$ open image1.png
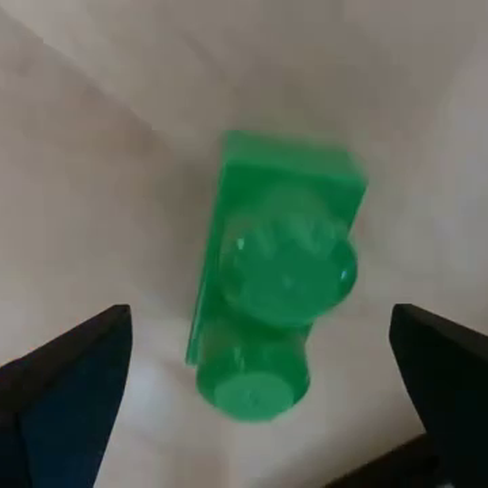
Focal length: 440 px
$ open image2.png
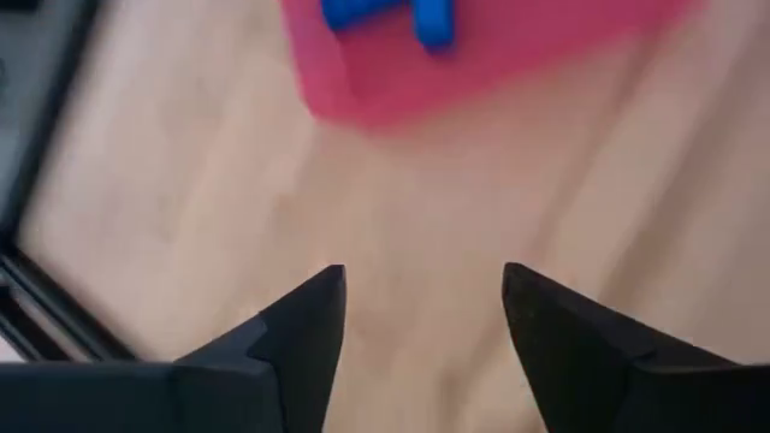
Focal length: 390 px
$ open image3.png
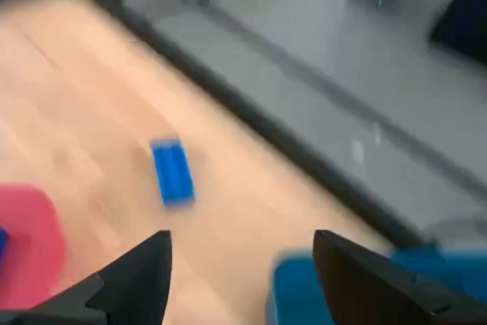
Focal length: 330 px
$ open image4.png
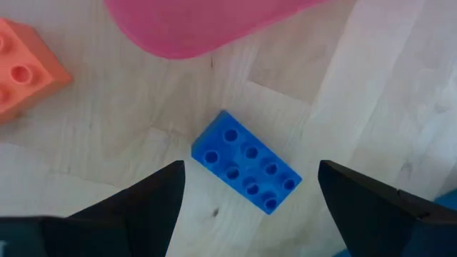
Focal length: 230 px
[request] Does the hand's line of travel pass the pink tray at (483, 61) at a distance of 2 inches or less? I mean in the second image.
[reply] no
